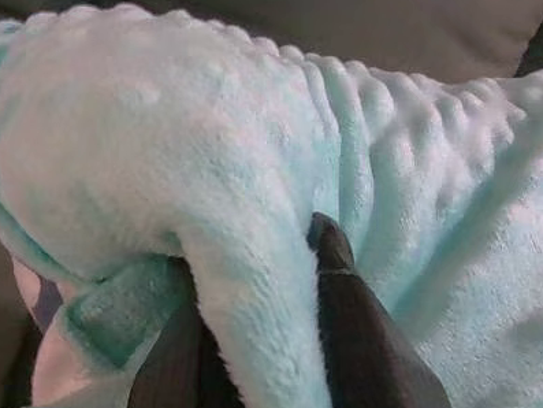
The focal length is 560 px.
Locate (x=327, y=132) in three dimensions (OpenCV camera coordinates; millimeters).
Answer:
(12, -16, 124)

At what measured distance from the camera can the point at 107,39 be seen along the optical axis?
0.109 metres

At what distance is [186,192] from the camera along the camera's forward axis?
0.233ft

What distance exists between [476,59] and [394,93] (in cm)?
56.2

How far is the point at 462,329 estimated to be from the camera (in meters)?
0.099

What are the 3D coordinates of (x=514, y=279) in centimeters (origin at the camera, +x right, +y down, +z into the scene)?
(4.7, 1.5, 11.0)

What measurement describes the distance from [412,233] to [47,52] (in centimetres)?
8.4

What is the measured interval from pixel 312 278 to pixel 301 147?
0.035 meters

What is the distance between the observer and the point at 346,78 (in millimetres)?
139

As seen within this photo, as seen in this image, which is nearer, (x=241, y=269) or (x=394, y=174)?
(x=241, y=269)

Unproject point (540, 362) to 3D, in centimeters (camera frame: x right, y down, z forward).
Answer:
(4.5, 2.7, 9.6)

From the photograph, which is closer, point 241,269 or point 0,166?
point 241,269

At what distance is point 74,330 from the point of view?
0.312 feet

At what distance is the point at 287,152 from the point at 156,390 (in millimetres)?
44

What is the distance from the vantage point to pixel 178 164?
0.074 metres

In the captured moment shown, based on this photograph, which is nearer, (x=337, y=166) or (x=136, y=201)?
(x=136, y=201)

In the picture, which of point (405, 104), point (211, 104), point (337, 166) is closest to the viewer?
point (211, 104)

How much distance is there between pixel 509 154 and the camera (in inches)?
5.60

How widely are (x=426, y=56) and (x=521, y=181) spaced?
1.731 feet

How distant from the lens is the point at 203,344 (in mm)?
65

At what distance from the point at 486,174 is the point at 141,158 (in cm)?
9.1

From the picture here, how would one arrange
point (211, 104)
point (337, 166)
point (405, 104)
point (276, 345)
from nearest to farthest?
1. point (276, 345)
2. point (211, 104)
3. point (337, 166)
4. point (405, 104)

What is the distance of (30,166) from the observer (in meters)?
0.093
